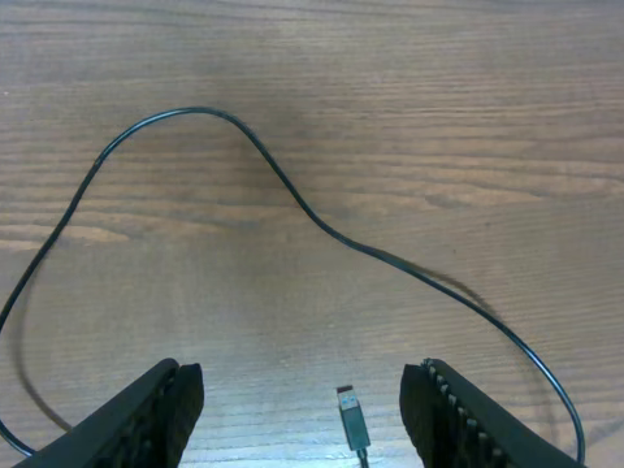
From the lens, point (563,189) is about 37.1 centimetres away.
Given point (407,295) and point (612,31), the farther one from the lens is point (612,31).
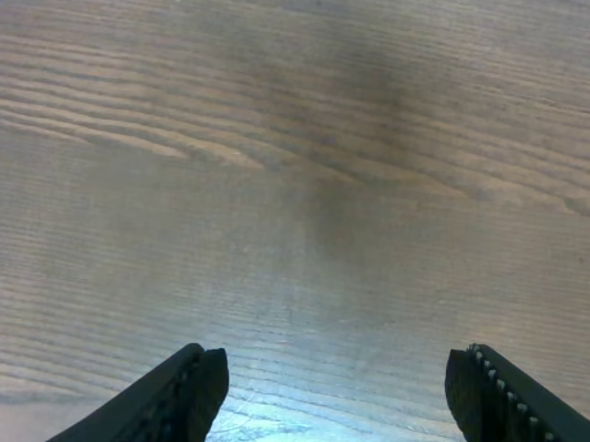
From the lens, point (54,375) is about 31.2 centimetres away.
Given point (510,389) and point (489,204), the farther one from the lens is point (489,204).
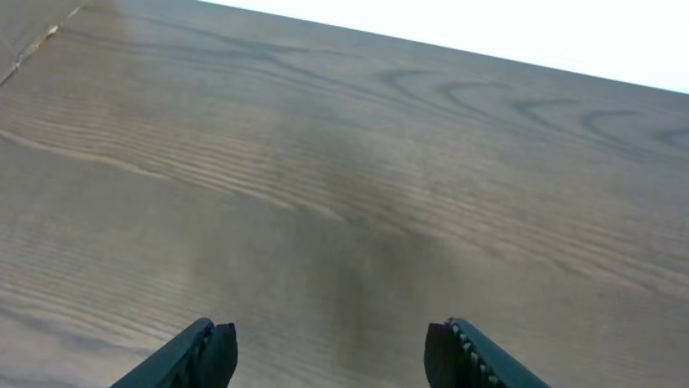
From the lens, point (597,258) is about 47.1 centimetres away.
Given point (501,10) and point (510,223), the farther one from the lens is point (501,10).
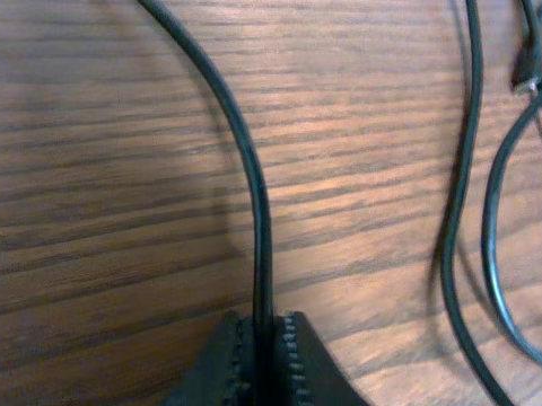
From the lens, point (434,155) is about 15.3 centimetres away.
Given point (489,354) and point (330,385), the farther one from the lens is point (489,354).
